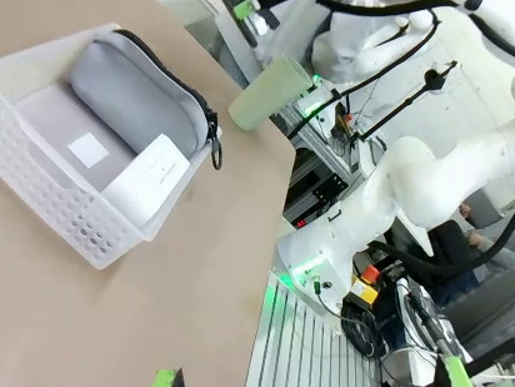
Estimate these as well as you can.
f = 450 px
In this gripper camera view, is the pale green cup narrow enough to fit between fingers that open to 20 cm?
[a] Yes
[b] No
[a]
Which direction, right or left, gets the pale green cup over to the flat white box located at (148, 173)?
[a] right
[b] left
[b]
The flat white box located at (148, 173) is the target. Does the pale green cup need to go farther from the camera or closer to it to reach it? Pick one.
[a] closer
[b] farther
[a]
